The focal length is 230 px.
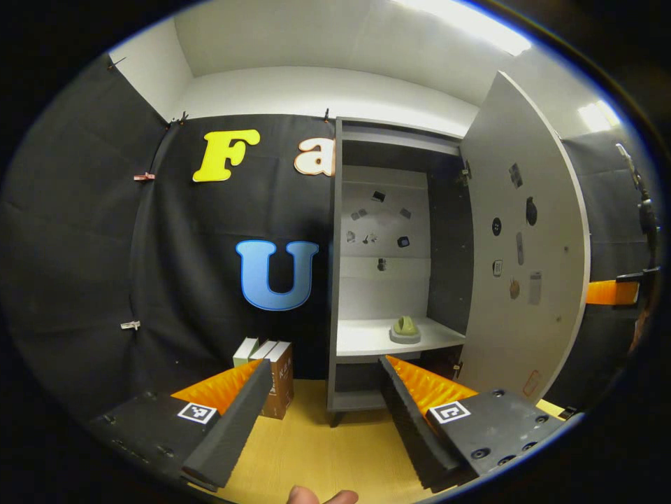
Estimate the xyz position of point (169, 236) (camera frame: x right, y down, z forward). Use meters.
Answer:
(-0.661, -0.075, 0.714)

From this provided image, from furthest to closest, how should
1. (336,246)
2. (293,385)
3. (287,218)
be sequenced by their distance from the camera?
(287,218), (293,385), (336,246)

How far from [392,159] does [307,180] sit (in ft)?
1.312

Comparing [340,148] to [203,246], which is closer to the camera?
[340,148]

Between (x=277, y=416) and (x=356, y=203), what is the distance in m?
0.861

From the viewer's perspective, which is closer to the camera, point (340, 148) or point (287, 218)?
point (340, 148)

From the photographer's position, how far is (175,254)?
72.3 centimetres

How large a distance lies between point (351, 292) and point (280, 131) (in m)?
0.904

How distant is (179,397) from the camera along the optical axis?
0.223 ft

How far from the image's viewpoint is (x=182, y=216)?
0.754 meters

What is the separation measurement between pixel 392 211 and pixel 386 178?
154mm

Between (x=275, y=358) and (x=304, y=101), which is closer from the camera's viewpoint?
(x=275, y=358)

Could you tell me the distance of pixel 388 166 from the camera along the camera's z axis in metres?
0.786

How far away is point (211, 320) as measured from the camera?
76.8 cm

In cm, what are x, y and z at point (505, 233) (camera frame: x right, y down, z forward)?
(37.4, -4.7, 38.5)

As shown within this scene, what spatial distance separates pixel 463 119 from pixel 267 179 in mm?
1444

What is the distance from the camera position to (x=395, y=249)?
792 mm

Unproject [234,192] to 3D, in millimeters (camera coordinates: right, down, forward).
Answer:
(-426, -288, 852)

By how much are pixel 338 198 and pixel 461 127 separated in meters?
1.360

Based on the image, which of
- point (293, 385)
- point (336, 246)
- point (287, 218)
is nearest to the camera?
point (336, 246)

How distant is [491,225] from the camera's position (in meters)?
0.440

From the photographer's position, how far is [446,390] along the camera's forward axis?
8.8 centimetres

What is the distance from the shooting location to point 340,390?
0.520 meters
